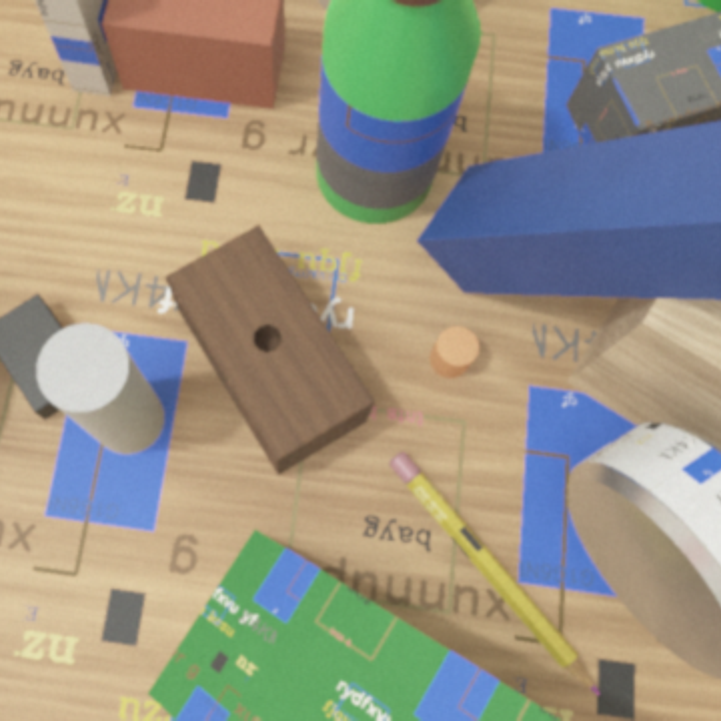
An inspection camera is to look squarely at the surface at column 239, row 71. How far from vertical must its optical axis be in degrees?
90
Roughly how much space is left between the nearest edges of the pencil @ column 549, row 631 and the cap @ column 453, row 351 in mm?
37
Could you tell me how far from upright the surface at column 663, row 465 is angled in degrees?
46
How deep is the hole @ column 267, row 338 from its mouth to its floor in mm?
13
